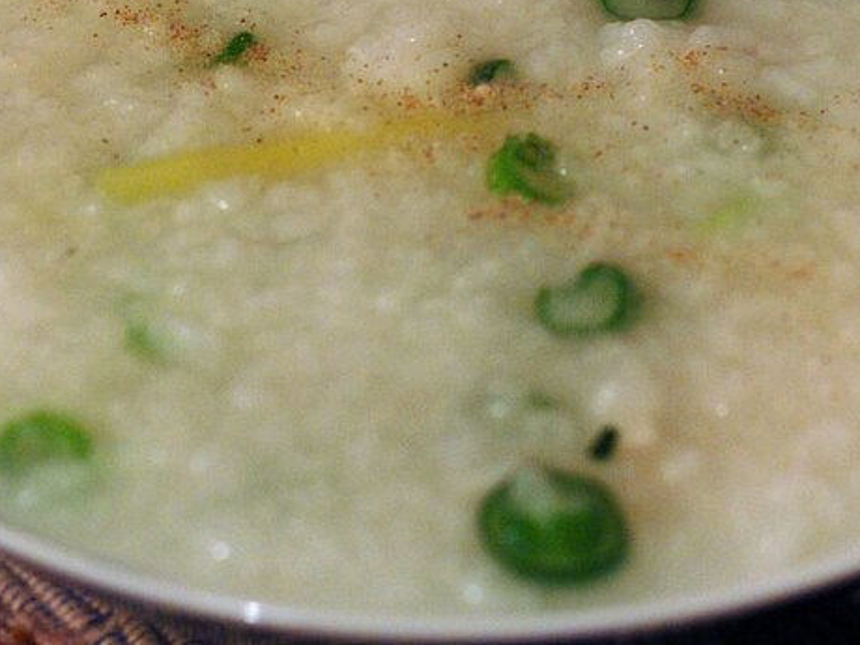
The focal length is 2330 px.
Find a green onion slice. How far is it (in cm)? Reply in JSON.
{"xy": [554, 526], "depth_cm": 19.8}
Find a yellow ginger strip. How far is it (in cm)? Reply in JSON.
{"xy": [279, 154], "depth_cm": 23.3}
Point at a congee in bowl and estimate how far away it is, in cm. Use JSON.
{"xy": [419, 199], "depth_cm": 22.9}
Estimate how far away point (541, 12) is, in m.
0.251
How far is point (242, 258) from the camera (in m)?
0.223
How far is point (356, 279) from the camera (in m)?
0.221
